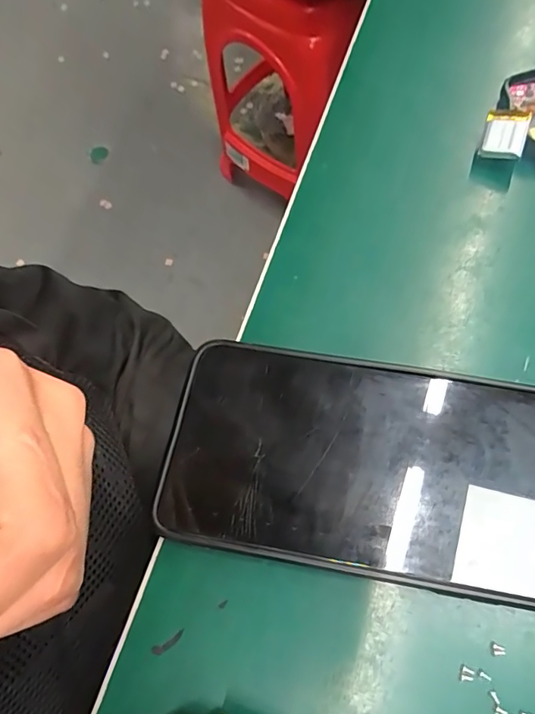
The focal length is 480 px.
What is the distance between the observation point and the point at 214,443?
17.7 centimetres

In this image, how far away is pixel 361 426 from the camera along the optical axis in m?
0.170

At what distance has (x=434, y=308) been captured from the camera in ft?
0.653

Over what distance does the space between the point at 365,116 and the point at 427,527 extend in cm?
19.0

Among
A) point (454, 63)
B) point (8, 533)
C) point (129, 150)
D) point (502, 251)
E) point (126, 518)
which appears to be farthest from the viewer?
point (129, 150)

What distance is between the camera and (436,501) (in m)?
0.155

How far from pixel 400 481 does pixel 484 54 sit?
223 mm

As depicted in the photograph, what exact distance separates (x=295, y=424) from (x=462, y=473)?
2.45 inches

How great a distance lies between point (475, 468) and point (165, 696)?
13.2cm

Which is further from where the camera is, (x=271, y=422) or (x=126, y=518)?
(x=126, y=518)

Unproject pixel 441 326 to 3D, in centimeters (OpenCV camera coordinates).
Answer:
(7.4, -1.0, 19.4)

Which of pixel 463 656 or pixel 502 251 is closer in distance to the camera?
pixel 463 656

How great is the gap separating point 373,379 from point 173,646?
119mm

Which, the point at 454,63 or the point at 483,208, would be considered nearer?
the point at 483,208

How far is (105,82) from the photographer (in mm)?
1380

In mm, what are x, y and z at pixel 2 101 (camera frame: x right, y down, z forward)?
(-655, -629, 1428)

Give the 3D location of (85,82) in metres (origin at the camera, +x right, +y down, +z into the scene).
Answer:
(-0.437, -0.668, 1.385)

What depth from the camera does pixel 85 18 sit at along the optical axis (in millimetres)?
1409

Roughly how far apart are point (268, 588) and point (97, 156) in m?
1.281

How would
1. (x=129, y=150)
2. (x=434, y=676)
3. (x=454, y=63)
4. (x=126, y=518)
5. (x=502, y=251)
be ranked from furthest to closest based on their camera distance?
(x=129, y=150), (x=126, y=518), (x=454, y=63), (x=502, y=251), (x=434, y=676)

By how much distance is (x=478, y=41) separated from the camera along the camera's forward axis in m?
0.257

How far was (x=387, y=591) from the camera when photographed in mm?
155

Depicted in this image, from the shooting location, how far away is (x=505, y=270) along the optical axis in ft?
0.658
